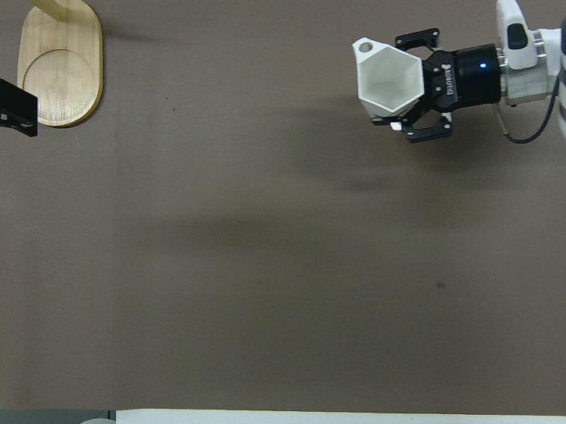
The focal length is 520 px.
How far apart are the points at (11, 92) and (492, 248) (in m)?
0.69
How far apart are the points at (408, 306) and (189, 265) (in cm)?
36.2
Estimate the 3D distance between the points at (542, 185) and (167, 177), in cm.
61.6
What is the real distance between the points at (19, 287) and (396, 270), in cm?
59.9
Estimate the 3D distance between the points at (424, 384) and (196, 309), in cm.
38.6
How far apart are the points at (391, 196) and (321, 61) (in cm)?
25.6
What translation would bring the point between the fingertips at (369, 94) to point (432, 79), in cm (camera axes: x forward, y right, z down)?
-2.8, 7.9, -1.6
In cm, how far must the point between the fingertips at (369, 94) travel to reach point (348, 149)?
17.1
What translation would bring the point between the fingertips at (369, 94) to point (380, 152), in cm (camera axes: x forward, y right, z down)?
15.7, 2.4, 7.2
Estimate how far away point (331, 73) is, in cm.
86.6
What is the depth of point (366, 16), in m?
0.88
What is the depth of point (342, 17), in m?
0.88
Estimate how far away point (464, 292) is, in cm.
83.8
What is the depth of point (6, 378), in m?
0.81
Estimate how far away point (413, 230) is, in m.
0.84
